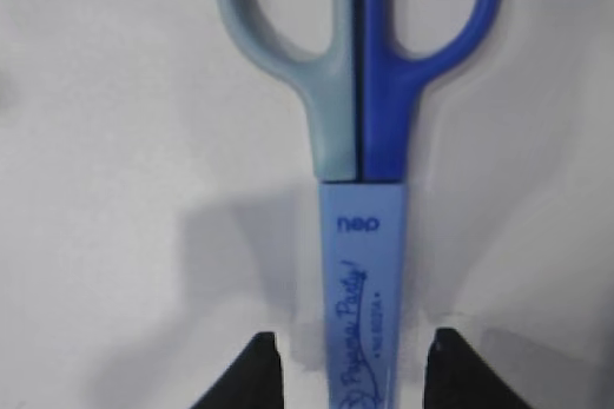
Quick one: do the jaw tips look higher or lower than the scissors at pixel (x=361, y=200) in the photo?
lower
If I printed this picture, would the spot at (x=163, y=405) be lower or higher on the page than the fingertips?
lower
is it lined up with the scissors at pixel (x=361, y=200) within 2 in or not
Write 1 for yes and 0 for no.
1
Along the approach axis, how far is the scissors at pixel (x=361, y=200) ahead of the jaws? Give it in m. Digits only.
0.011
